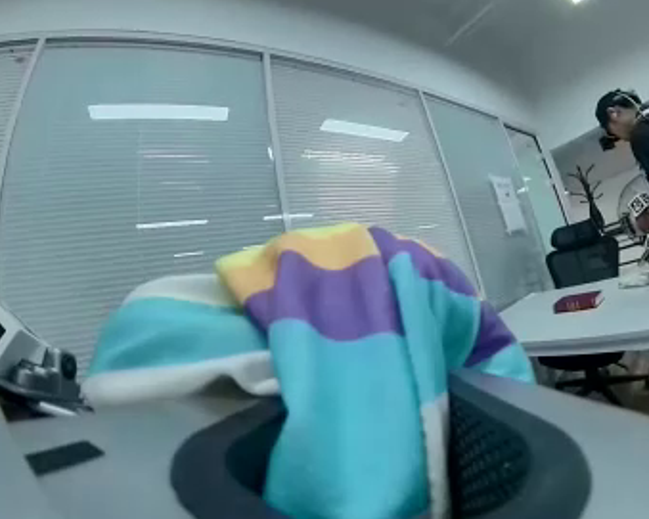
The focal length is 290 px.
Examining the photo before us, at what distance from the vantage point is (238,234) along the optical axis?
1075mm

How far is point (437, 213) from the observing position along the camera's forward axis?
59.67 inches

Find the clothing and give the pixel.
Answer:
[349, 349]

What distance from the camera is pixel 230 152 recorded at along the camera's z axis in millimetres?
1111

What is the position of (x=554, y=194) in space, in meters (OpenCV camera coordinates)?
(2.399, -0.632, 2.386)

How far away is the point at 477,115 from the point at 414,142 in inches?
37.70

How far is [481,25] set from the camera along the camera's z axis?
6.967 feet

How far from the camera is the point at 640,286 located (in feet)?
2.80

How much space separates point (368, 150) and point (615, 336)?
4.362 feet

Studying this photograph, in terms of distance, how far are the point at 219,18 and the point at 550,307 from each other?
228.3 cm

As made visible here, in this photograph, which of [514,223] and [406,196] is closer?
[406,196]

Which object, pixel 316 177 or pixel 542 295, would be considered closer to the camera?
pixel 316 177

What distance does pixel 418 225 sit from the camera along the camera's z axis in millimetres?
1440

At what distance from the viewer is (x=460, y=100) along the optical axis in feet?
6.07

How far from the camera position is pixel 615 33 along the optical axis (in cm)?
143.7

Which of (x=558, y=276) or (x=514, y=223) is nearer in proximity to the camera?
(x=558, y=276)

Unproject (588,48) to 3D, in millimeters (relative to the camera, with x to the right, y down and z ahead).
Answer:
(2726, -2202, 1748)

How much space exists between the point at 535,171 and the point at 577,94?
44.21 inches
